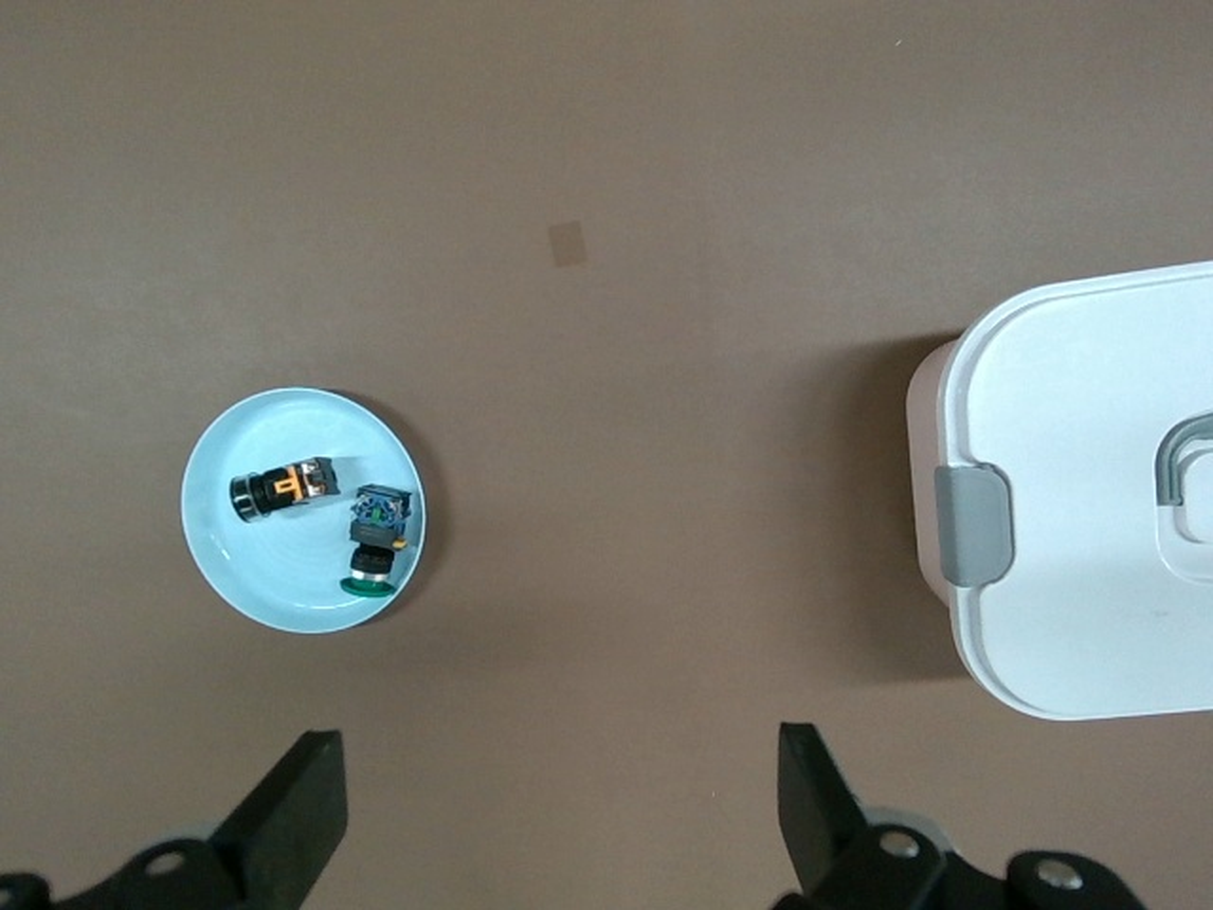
### Could a parallel gripper set to 100 mm close around the light blue plate?
Nope

### Where along the depth axis is the light blue plate, counting from the camera?
569 mm

